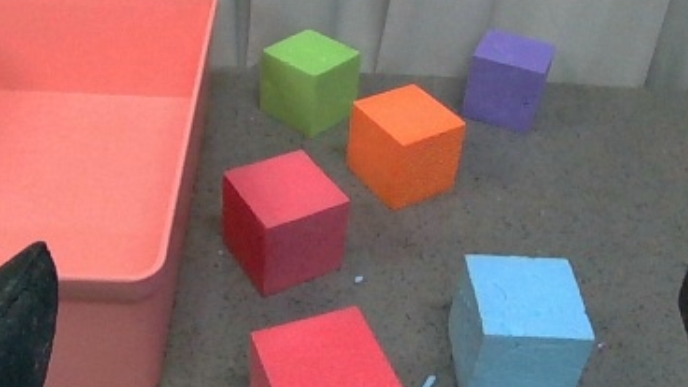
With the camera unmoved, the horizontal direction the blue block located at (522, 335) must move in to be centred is left.
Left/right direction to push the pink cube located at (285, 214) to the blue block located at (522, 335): right.
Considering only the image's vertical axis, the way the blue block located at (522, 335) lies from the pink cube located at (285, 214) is down.
